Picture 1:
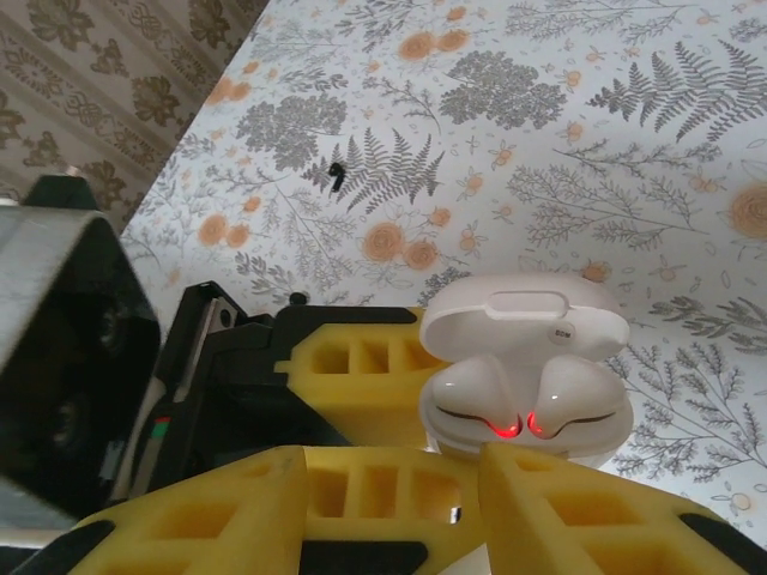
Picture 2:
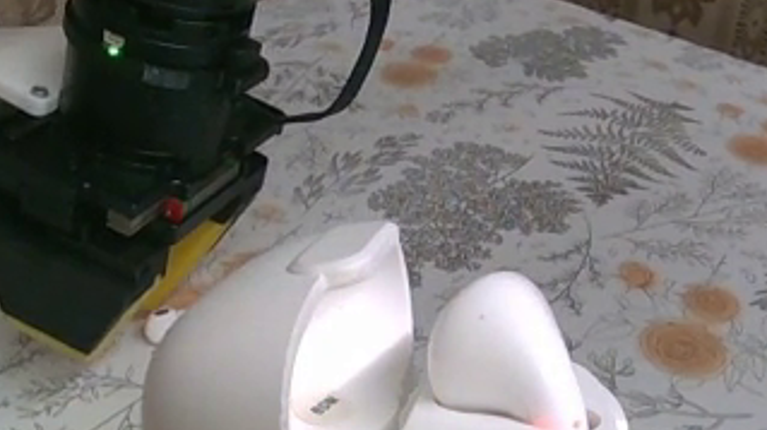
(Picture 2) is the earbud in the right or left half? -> right
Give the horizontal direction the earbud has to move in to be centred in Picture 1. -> left
